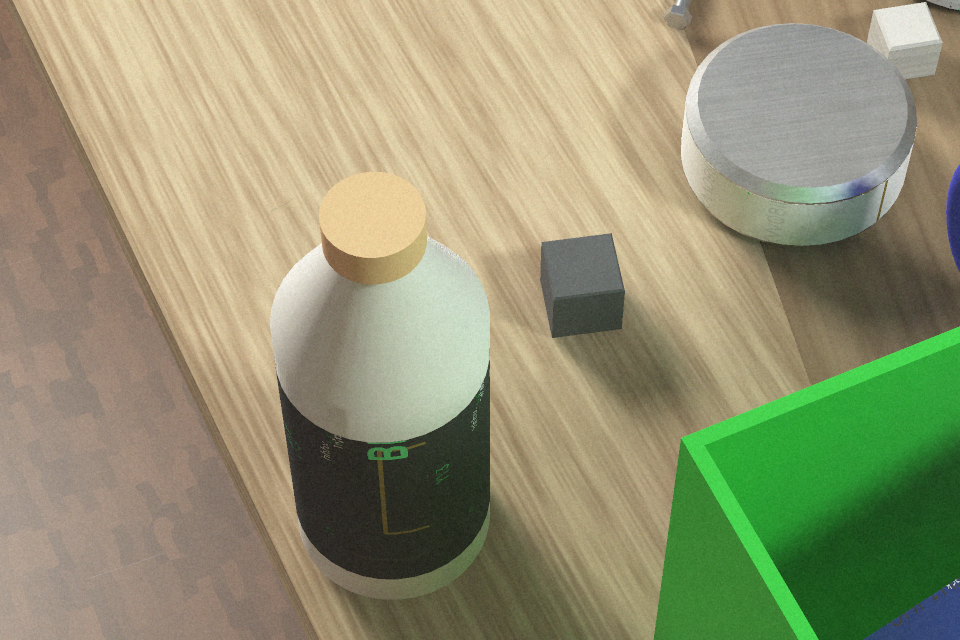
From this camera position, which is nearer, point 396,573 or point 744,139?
point 396,573

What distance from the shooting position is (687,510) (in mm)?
560

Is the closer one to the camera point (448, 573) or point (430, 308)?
point (430, 308)

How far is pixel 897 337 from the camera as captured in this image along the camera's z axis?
82.2cm

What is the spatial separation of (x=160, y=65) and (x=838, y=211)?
271mm

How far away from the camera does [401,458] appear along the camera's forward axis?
0.688 m

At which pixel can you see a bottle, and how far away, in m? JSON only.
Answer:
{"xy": [385, 394], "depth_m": 0.662}

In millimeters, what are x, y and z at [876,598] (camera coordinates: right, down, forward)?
(117, 82, 673)

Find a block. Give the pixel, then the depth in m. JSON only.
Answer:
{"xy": [907, 38], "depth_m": 0.873}

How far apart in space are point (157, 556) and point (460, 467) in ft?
3.462

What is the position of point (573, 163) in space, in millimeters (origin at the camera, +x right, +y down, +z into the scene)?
(36, -60, 867)

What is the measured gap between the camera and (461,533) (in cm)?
74.7

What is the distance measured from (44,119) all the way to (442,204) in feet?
3.850

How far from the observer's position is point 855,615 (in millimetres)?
677

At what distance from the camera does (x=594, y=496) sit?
30.98 inches

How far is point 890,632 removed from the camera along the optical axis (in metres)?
0.547

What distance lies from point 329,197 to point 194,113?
0.253 m

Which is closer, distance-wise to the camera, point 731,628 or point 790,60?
point 731,628

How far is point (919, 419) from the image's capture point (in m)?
0.585
